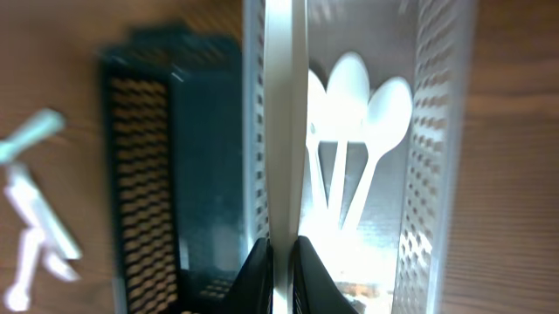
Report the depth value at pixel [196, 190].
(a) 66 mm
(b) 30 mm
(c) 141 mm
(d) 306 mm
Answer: (d) 306 mm
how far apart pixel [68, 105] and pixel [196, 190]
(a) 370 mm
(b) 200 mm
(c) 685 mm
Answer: (b) 200 mm
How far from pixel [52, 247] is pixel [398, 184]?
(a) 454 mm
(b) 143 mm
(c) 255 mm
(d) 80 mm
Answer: (a) 454 mm
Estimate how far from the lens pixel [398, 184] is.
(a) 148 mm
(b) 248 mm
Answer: (b) 248 mm
